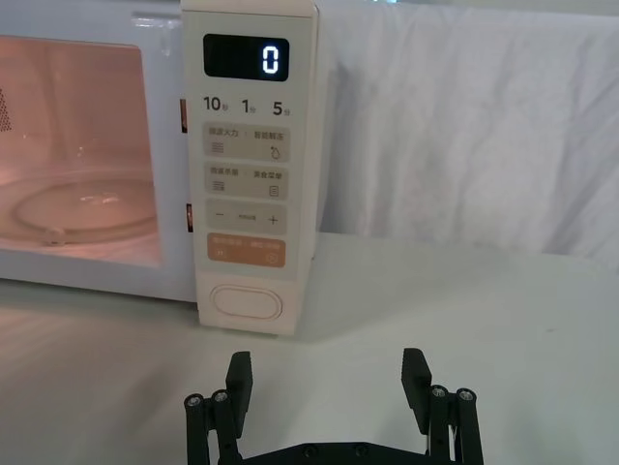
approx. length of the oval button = 2.3 in
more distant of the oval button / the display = the oval button
